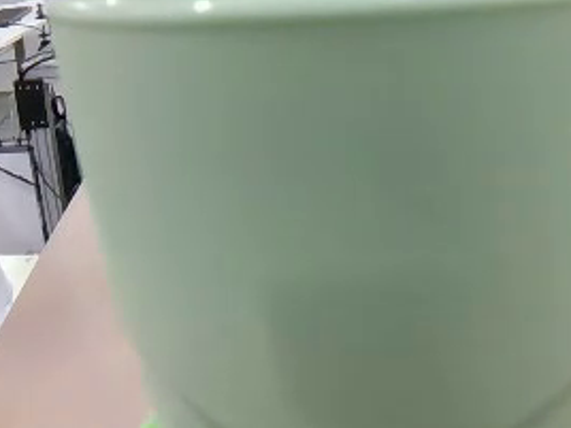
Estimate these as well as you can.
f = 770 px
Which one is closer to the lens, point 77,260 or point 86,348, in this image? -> point 86,348
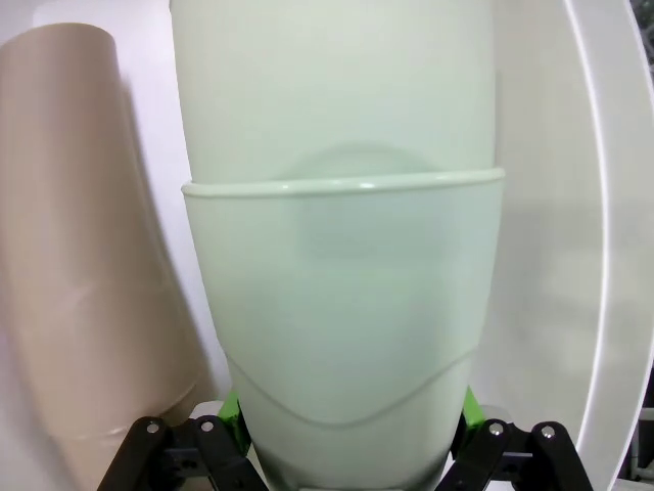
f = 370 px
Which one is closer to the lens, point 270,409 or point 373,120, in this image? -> point 373,120
